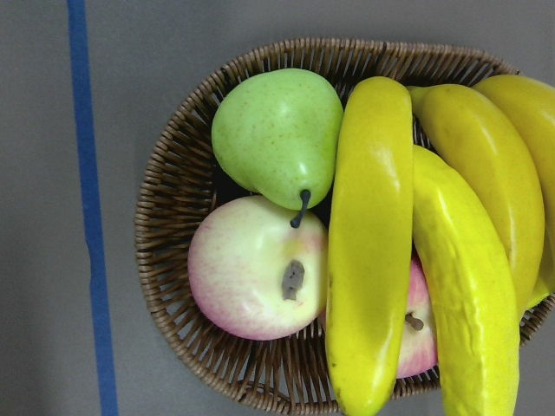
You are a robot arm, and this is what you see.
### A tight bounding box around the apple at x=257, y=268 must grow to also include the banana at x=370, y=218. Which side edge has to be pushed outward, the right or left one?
Right.

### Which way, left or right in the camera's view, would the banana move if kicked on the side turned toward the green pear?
Right.

